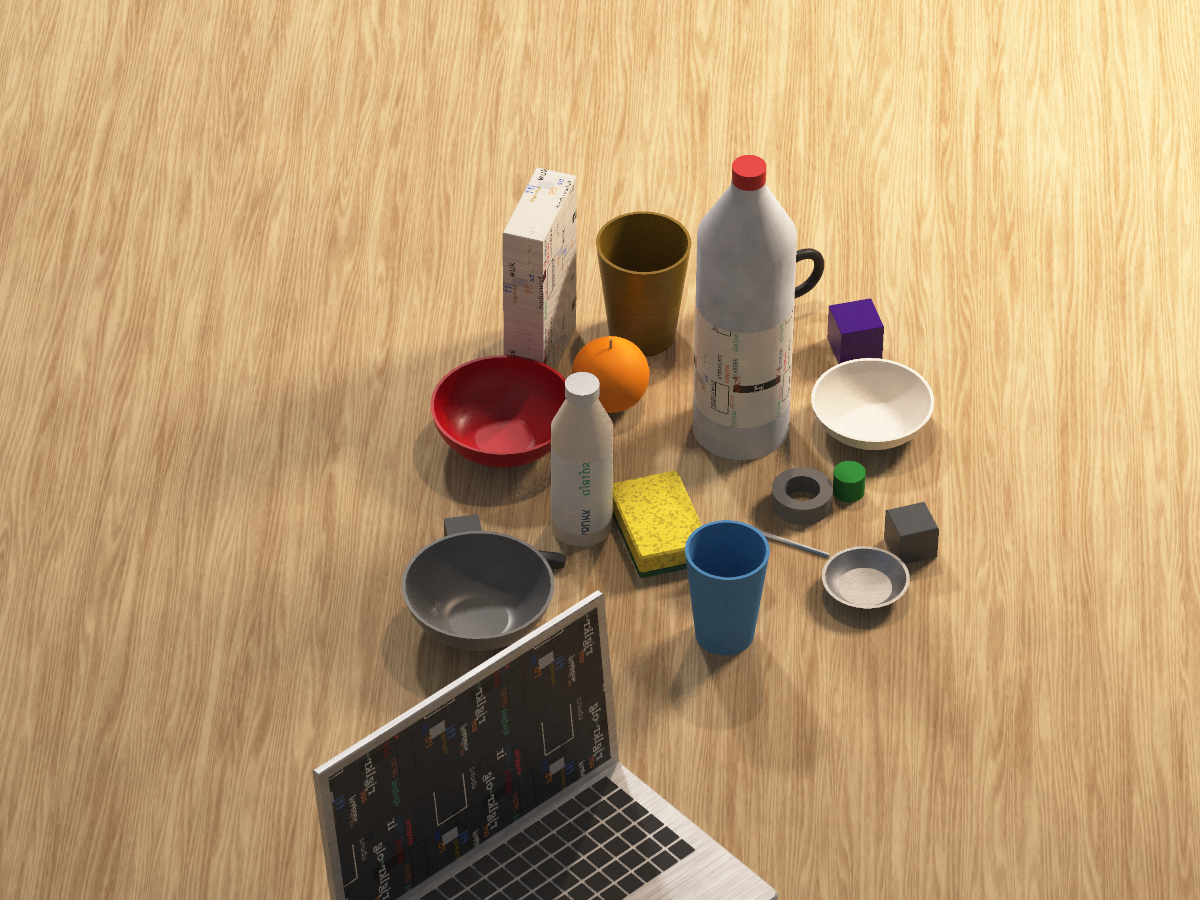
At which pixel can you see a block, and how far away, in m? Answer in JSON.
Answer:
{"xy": [855, 330], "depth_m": 4.627}

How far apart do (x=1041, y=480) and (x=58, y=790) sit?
0.937 m

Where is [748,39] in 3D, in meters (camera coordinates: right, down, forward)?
(0.147, -0.407, 4.998)

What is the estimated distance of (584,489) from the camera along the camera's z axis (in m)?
4.430

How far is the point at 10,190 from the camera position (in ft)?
15.835

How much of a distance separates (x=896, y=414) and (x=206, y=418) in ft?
2.064

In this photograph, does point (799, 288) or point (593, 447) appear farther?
point (799, 288)

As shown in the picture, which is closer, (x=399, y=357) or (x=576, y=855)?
(x=576, y=855)

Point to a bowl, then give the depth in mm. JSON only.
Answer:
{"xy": [865, 577], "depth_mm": 4447}

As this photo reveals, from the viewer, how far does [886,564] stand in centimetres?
445.1

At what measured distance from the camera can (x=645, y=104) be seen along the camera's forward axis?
4924 mm

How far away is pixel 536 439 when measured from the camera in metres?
4.572

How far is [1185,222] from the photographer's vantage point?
189.01 inches

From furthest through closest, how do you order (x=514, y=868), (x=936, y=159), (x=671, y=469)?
(x=936, y=159)
(x=671, y=469)
(x=514, y=868)

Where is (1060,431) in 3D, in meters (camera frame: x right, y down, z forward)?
(0.419, -0.017, 4.590)

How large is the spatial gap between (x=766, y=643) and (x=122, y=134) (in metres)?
0.916

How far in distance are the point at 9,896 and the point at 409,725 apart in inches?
15.14

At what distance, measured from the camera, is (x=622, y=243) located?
4.647 m

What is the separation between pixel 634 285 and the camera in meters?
4.585
